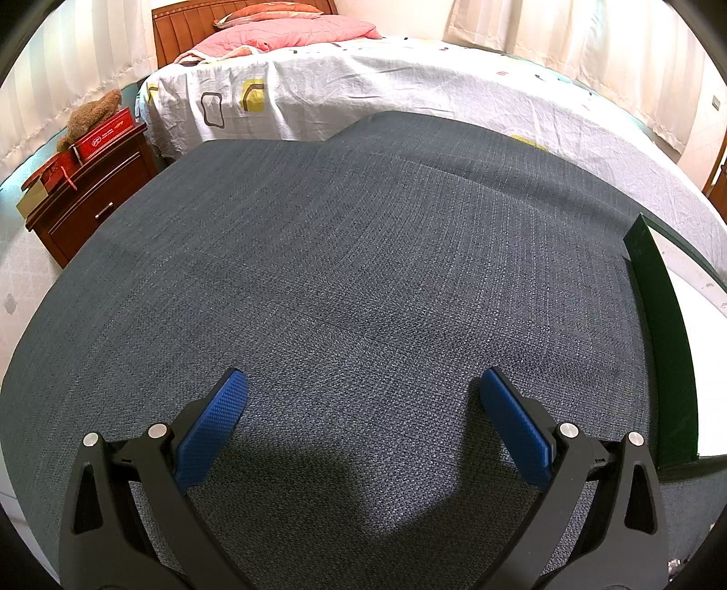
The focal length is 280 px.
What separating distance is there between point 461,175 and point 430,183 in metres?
0.048

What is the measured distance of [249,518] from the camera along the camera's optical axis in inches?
3.00

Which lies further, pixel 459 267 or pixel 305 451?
pixel 459 267

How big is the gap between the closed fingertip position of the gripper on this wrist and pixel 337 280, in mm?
45

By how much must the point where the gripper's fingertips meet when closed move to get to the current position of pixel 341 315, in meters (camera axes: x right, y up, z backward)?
(-0.010, 0.024, -0.001)

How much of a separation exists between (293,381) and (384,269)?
0.242ft

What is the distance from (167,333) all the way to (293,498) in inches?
4.13

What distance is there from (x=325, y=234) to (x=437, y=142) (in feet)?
0.677

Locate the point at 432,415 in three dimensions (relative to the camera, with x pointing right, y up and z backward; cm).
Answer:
(2.8, -5.0, -10.4)

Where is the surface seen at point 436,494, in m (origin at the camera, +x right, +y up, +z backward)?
(0.028, -0.078, -0.085)

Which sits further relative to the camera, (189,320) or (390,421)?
(189,320)

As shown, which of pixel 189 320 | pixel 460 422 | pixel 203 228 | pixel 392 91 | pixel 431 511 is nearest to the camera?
pixel 431 511

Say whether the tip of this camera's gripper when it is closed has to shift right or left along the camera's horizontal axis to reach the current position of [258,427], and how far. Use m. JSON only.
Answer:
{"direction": "left", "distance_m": 0.043}

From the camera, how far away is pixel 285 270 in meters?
0.148

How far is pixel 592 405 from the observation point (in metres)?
0.099

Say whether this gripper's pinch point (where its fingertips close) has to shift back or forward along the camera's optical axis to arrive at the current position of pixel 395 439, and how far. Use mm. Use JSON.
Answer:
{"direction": "back", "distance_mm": 32}

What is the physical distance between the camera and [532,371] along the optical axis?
11.3cm

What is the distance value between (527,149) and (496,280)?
0.284 m

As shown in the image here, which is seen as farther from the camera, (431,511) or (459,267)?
(459,267)

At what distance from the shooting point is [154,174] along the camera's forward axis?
67.5 centimetres

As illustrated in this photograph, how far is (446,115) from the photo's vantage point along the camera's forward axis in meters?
0.360

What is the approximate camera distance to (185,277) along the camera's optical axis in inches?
5.74

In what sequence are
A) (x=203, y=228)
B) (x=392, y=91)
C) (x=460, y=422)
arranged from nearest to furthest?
1. (x=460, y=422)
2. (x=203, y=228)
3. (x=392, y=91)

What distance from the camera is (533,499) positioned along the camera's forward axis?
7.7cm

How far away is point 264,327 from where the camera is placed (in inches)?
5.02

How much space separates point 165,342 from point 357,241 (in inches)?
4.86

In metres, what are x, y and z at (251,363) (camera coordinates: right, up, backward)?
(-0.050, -0.032, -0.117)
